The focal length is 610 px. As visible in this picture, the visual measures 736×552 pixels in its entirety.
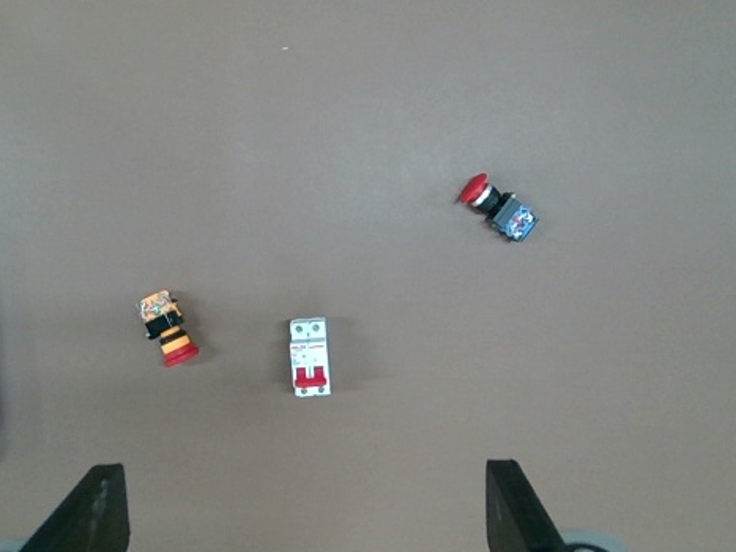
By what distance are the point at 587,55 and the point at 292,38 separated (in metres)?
0.32

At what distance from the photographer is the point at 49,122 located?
24.82 inches

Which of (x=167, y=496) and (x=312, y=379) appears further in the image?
(x=167, y=496)

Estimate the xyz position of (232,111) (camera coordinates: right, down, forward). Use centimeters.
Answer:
(-14.5, -17.6, 64.0)

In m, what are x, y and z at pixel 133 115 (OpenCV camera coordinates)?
(-0.251, -0.171, 0.635)

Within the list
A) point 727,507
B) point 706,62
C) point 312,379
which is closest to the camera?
point 312,379

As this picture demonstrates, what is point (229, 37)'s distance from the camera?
0.63 m

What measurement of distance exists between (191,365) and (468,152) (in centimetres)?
37.9

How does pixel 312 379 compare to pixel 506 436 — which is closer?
pixel 312 379

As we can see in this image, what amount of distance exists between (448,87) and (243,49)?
223mm

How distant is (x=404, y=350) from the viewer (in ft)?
2.21

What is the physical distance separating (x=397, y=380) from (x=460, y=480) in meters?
0.13

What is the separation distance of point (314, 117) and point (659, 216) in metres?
0.39

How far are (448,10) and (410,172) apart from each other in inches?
7.01

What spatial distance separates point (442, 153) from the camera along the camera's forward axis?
65.6 cm

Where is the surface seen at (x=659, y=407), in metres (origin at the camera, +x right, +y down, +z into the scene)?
(0.325, 0.146, 0.695)

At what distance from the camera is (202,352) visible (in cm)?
66.2

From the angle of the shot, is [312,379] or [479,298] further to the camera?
[479,298]

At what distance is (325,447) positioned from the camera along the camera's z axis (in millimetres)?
679

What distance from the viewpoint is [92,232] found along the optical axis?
2.112 ft

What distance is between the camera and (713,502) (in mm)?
709

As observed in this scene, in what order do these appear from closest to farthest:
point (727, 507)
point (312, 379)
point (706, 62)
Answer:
point (312, 379)
point (706, 62)
point (727, 507)

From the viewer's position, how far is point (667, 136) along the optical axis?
2.189 feet
